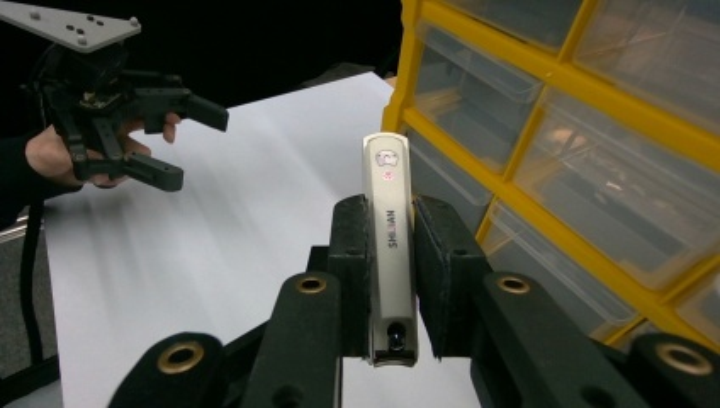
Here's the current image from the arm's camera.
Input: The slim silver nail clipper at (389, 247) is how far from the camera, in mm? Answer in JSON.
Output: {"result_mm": 90}
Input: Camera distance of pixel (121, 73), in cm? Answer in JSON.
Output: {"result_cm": 31.8}
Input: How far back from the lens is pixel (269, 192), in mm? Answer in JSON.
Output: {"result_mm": 429}
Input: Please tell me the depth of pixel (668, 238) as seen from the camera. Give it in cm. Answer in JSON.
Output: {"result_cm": 20.2}
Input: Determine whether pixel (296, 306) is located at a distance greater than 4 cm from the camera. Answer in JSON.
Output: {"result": true}
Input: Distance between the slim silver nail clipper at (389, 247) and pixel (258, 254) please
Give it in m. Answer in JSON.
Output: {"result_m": 0.301}
